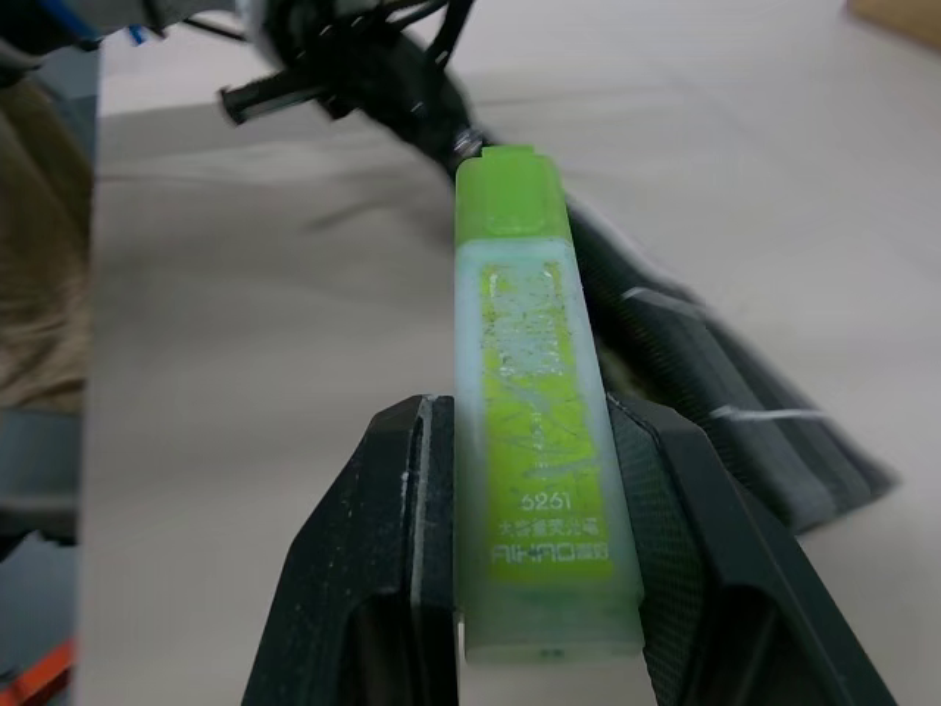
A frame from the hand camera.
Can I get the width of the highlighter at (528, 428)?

about 2.2 centimetres

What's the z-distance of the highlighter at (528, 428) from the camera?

about 8.4 centimetres

